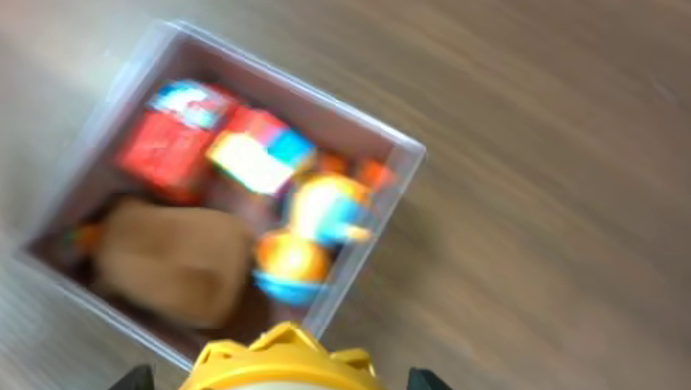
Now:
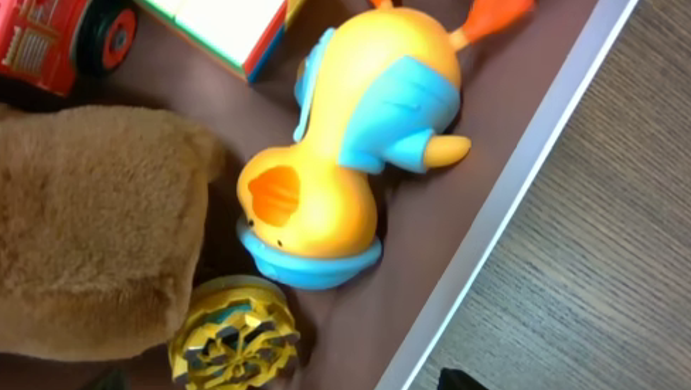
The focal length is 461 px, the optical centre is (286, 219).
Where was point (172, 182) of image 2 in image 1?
[232, 234]
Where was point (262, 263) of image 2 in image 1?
[264, 284]
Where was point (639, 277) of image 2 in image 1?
[498, 332]
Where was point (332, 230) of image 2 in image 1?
[302, 266]
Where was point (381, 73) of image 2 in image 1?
[328, 199]
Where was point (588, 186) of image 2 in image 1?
[458, 274]
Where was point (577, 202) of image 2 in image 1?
[452, 283]
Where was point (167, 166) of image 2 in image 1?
[231, 228]
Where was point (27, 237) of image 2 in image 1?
[169, 251]
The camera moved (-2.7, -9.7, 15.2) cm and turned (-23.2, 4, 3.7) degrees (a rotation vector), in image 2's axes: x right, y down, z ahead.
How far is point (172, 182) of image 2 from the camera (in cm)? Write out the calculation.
In image 1: (232, 234)
Lens distortion: small
Corrected for the turn = (232, 234) rotated by (23.2, -4, -3.7) degrees = (188, 43)
Disparity in y = 43 - 182 = -139 px
Pixels from centre = 43 - 219 = -176 px
Depth = (focal length * move down - pixels from centre * move ahead) / disparity = (461 * (-9.7) - (-176) * 15.2) / (-139) = (-4471.7 - (-2675.2)) / (-139) = -1796.5 / (-139) = 12.9 cm
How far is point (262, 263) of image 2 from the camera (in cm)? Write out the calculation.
In image 1: (264, 284)
Lens distortion: small
Corrected for the turn = (264, 284) rotated by (23.2, -4, -3.7) degrees = (228, 96)
Disparity in y = 96 - 263 = -167 px
Pixels from centre = 96 - 219 = -123 px
Depth = (focal length * move down - pixels from centre * move ahead) / disparity = (461 * (-9.7) - (-123) * 15.2) / (-167) = (-4471.7 - (-1869.6)) / (-167) = -2602.1 / (-167) = 15.6 cm
